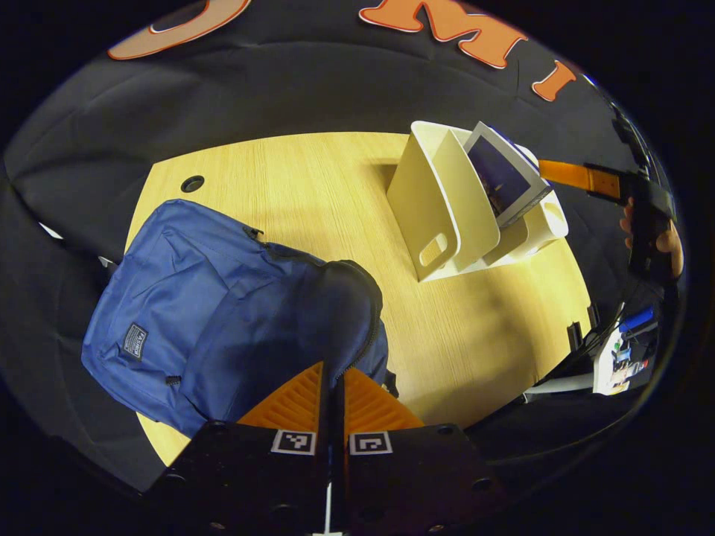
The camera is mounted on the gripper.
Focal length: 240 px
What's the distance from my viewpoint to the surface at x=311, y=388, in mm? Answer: about 107 mm
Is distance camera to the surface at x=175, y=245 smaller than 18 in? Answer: yep
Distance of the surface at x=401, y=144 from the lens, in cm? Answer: about 48.9 cm
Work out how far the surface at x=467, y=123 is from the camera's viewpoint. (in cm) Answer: about 43.7 cm
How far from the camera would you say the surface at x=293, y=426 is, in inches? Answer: about 3.0 in
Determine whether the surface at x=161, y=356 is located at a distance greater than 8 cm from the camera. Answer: yep
